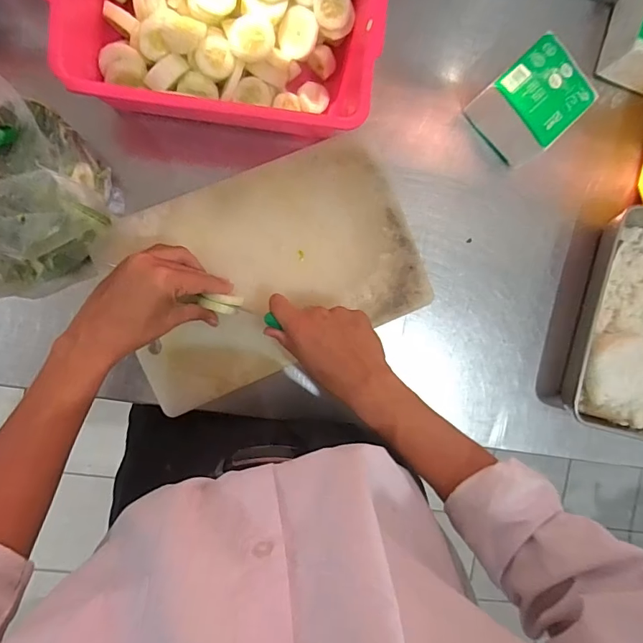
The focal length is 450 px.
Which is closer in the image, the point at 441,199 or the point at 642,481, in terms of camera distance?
the point at 441,199

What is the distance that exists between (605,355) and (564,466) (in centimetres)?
125.9

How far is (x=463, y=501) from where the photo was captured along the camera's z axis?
14.38 inches

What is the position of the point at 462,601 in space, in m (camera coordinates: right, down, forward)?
(0.090, 0.179, 0.285)

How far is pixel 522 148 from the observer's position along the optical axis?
56.2cm

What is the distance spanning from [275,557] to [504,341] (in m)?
0.438

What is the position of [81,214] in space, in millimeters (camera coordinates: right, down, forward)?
(-229, -102, 424)

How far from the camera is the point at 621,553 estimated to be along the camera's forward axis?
30.8cm

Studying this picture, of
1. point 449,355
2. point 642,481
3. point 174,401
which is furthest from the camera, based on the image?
point 642,481

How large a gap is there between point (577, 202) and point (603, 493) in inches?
57.94

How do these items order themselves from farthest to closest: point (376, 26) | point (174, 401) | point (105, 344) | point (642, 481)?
point (642, 481) > point (174, 401) > point (376, 26) > point (105, 344)

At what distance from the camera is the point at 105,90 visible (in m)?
0.425

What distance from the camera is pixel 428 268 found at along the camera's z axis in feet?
1.884

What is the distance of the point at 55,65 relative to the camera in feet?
1.306

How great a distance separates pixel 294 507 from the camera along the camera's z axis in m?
0.297

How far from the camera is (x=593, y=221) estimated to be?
1.972 feet

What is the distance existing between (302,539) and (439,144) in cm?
48.3

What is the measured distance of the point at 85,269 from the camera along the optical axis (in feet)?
1.665

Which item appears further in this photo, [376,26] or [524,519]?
[376,26]

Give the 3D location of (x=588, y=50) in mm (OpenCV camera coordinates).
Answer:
(352, -358, 588)

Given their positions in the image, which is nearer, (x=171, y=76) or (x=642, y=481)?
(x=171, y=76)

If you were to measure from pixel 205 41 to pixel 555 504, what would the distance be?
0.534 m

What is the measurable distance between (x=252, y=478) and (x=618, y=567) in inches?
10.34
